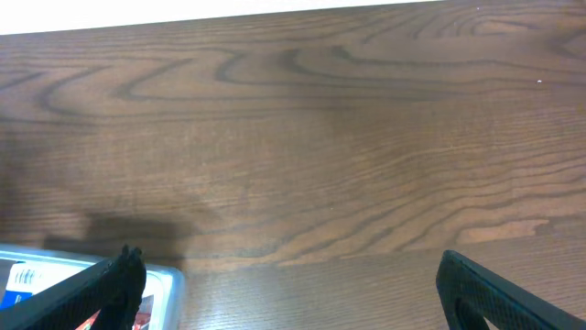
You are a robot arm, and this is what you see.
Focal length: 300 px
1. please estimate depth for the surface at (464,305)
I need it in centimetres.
8.2 cm, roughly.
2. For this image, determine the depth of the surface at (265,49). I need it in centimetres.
The depth is 42.0 cm.
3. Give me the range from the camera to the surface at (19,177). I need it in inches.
Approximately 14.7 in.
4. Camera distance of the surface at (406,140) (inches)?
About 15.5 in.
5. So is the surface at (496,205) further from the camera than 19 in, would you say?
no
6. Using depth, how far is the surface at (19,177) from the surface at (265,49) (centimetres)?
I'd say 36.0 cm.
